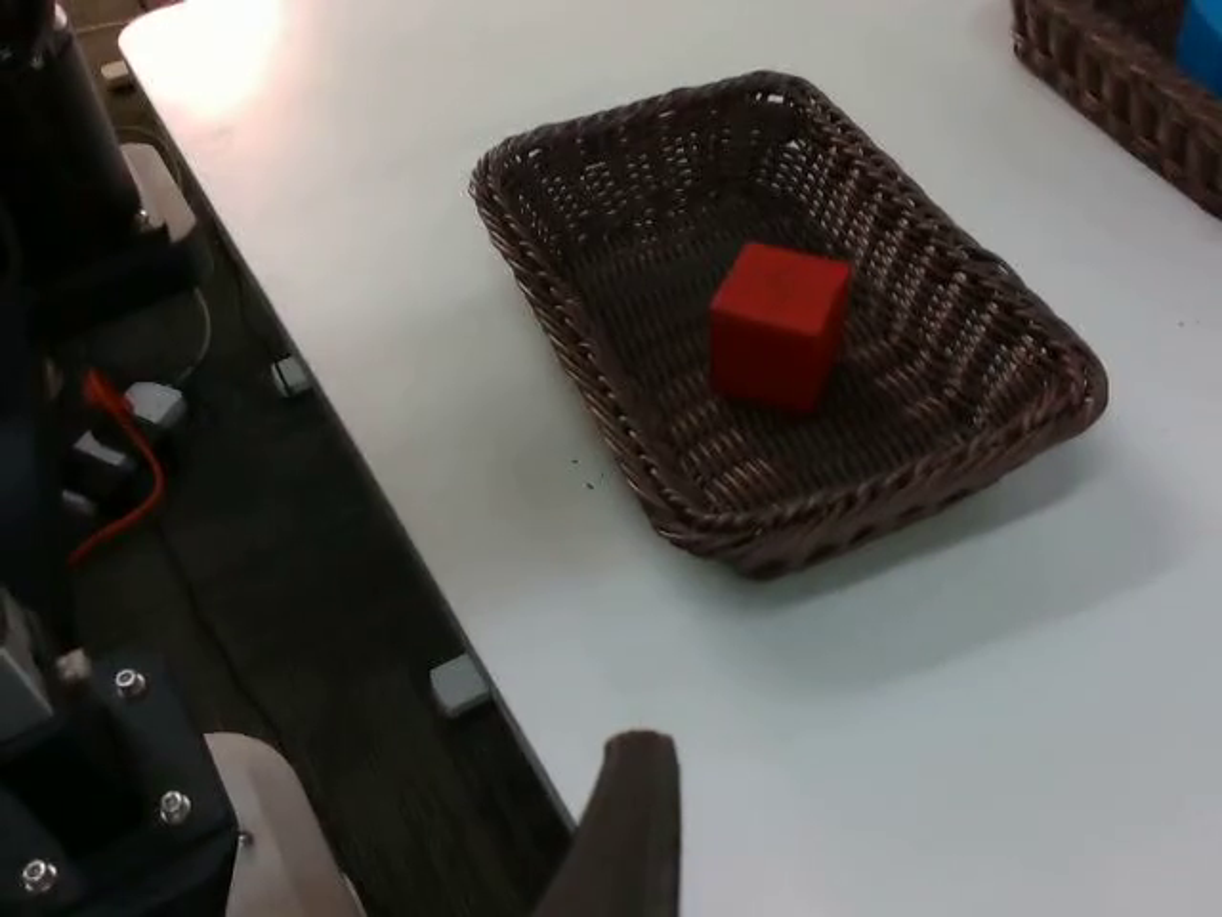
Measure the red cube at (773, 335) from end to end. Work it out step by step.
True size ≈ 6.8 cm
Opposite edges: (759, 401), (793, 250)
Size in the image = √((793 − 759)² + (401 − 250)²) = 155 px
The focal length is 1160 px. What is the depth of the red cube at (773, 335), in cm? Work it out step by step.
Depth = focal length × true size / size in the image = 1160 × 6.8 / 155 = 50.9 cm
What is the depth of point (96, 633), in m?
1.371
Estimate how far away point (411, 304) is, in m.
0.610
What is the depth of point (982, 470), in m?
0.443
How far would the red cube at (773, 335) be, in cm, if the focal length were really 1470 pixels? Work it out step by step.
Depth = focal length × true size / size in the image = 1470 × 6.8 / 155 = 64.5 cm
